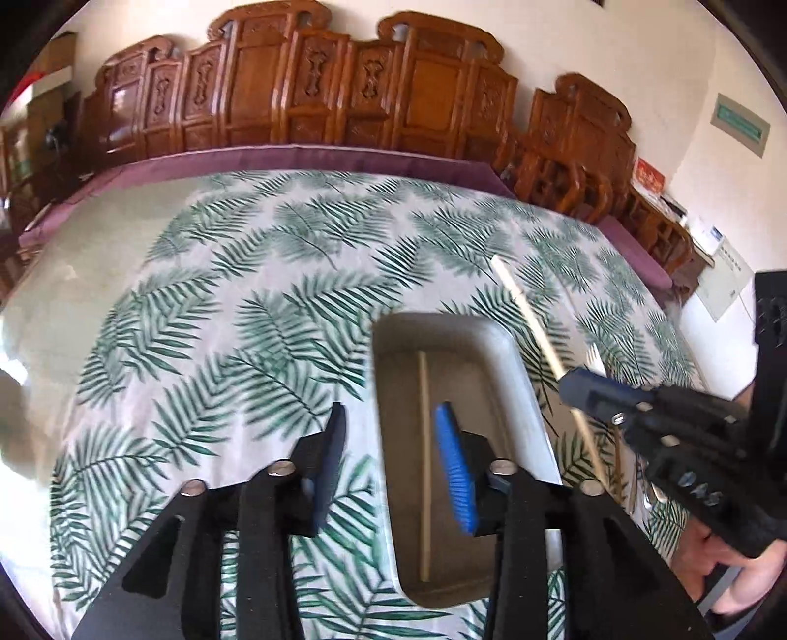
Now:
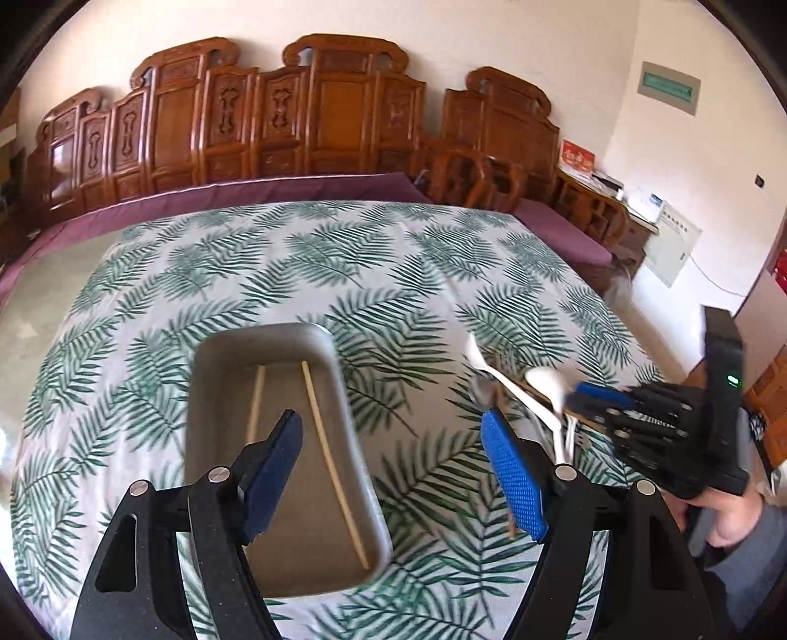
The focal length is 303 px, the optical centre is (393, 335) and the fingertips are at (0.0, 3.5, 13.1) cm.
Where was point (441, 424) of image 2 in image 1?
[575, 427]
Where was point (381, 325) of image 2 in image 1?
[521, 325]
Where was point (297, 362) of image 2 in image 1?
[450, 352]
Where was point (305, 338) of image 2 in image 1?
[478, 331]
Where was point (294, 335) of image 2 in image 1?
[466, 327]
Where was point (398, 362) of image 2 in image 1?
[539, 364]
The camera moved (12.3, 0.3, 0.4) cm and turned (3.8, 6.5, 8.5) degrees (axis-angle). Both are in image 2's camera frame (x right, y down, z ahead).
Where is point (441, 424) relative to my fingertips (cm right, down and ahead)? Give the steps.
In image 1: (575, 427)
Lens distortion: too large to triangulate
Depth ~ 26.7 cm
Right of the camera ~ 4.5 cm
Down from the camera ~ 8.2 cm
Offset = (right, down, depth) - fingertips = (4.5, 8.2, 26.7) - (0.0, 3.5, 13.1) = (4.5, 4.7, 13.6) cm
Between the fingers? no
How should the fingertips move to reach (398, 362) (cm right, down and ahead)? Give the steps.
In image 1: (539, 364)
Lens distortion: too large to triangulate
Depth ~ 31.2 cm
Right of the camera = (x - centre x) * depth / focal length = (398 - 393) * 31.2 / 303 = 0.5 cm
Down from the camera = (y - centre y) * depth / focal length = (362 - 335) * 31.2 / 303 = 2.8 cm
Offset = (right, down, depth) - fingertips = (0.5, 2.8, 31.2) - (0.0, 3.5, 13.1) = (0.5, -0.7, 18.1) cm
Between the fingers? no
